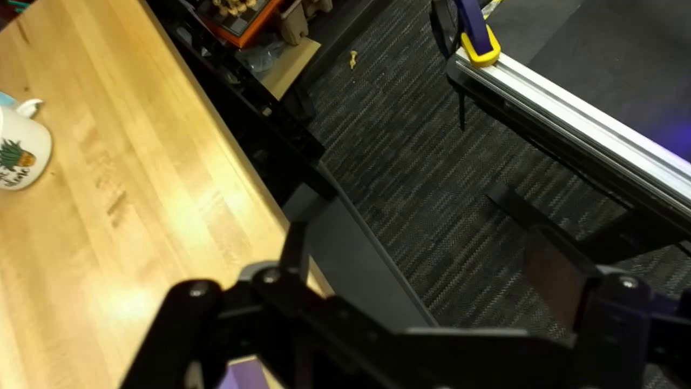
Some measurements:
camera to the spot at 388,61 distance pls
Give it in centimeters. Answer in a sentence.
In this image, the depth of the spot at 388,61 is roughly 137.3 cm.
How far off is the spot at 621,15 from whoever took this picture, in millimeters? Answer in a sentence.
Seen from the camera, the spot at 621,15 lies at a depth of 353 mm.
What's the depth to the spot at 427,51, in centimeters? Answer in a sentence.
The estimated depth of the spot at 427,51 from the camera is 134.1 cm.
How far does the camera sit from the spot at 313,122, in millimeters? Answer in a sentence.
The camera is separated from the spot at 313,122 by 1387 mm.
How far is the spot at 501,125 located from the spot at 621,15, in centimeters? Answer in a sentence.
In the real scene, the spot at 501,125 and the spot at 621,15 are separated by 88.4 cm, point to point.
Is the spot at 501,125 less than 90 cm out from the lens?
No.
